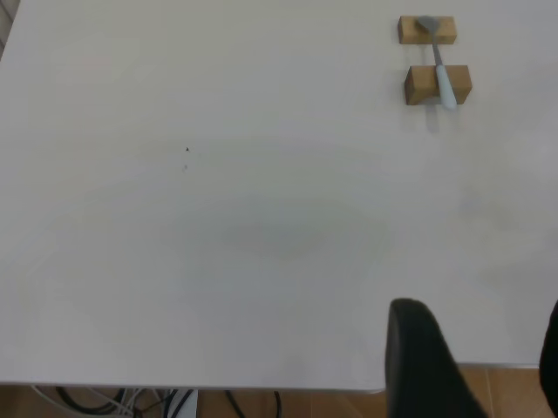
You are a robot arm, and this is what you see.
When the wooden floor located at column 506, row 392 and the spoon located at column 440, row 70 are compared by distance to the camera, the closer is the spoon.
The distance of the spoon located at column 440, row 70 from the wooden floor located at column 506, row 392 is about 106.6 cm.
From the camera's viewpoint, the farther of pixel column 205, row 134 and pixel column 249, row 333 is pixel column 205, row 134.
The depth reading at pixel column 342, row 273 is 49.9 cm.
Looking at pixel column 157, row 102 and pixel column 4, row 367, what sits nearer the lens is pixel column 4, row 367.
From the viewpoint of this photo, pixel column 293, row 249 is 50.9 cm away.
